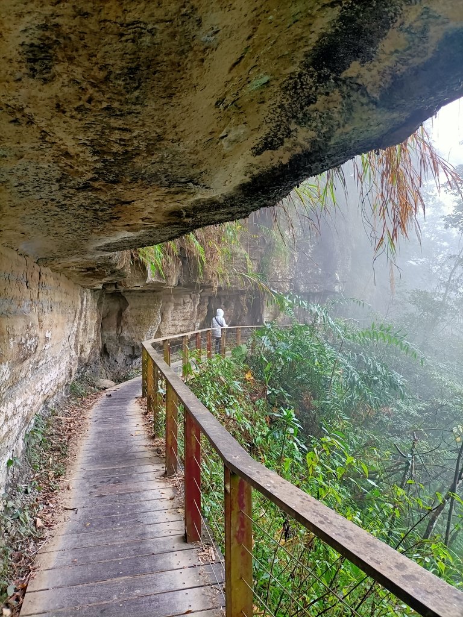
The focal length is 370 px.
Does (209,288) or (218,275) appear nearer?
(218,275)

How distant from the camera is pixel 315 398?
24.6 ft

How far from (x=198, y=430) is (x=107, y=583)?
102 cm

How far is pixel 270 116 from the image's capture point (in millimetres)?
1215

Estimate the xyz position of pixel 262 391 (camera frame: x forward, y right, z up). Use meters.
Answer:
(7.34, 0.62, -1.66)

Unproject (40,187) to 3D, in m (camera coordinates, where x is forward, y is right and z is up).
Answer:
(1.57, -0.81, 0.52)

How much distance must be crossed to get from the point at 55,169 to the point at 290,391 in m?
6.92

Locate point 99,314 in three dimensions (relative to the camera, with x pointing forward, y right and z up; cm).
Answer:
(849, -304, -13)

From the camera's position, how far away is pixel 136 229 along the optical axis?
2.28 meters

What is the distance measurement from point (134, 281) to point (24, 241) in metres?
4.41

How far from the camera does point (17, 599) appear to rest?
6.88 feet

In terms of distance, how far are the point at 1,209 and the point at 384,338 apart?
790 cm

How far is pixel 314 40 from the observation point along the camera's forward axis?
958mm

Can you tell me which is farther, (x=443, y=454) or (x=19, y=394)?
(x=443, y=454)

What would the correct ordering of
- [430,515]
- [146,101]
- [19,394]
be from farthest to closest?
[430,515], [19,394], [146,101]

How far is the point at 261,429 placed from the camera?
5555 mm

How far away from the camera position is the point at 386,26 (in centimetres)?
90

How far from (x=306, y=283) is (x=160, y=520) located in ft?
59.9

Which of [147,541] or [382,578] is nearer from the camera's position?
[382,578]

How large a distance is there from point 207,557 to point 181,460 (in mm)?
1465

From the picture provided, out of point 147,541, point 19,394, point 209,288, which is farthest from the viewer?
point 209,288

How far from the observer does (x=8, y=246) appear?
99.4 inches

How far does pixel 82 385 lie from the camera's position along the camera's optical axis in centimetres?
675
